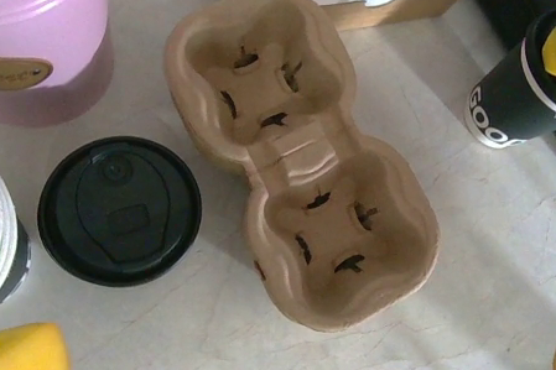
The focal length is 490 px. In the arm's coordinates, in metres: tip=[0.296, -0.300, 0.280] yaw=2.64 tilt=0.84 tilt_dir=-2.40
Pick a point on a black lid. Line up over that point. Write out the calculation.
Black lid: pixel (119, 208)
Spot straight below the gripper: (176, 337)
Offset right in the picture: about -0.042 m
Offset up in the picture: about 0.068 m
Picture right, in the arm's axes = (cos(yaw), sin(yaw)) = (cos(2.64), sin(2.64)) = (-0.877, 0.481)
Picture up, in the arm's axes = (-sin(yaw), cos(yaw)) = (-0.481, -0.877)
Move = offset right * picture right + offset up * picture up = -0.042 * (-0.877, 0.481) + 0.068 * (-0.481, -0.877) = (0.004, -0.080) m
Goal = tip + move = (0.296, -0.300) + (0.004, -0.080) = (0.300, -0.380) m
Distance to move = sqrt(0.004^2 + (-0.080)^2) = 0.080 m
Lined up before moving (within 0.02 m)? 0.080 >= 0.02, so no
